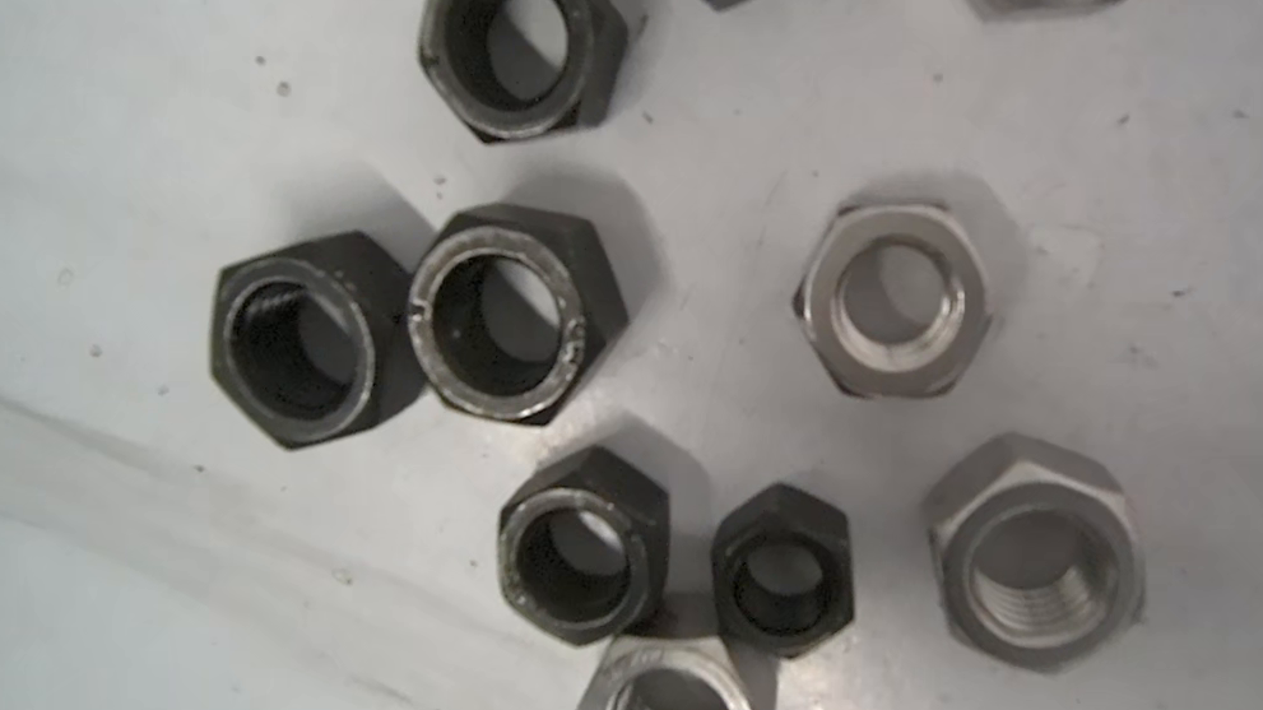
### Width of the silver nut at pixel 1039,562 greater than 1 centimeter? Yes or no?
yes

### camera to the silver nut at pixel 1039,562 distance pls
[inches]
4.3

